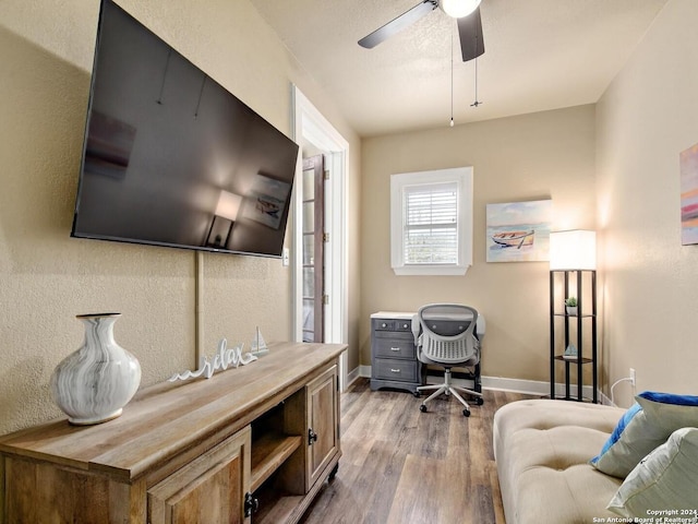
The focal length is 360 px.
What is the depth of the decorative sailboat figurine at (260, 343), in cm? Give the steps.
Endpoints: (256, 327), (266, 353)
True size ~ 15.1 cm
Size in pixels = sqrt((266 - 256)**2 + (353 - 327)**2) = 28 px
Distance = focal length * true size / size in pixels = 360 * 15.1 / 28 = 194.1 cm
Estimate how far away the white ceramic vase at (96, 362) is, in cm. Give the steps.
Endpoints: (94, 313), (94, 424)
True size ~ 30.4 cm
Size in pixels = 424 - 313 = 111 px
Distance = focal length * true size / size in pixels = 360 * 30.4 / 111 = 98.6 cm
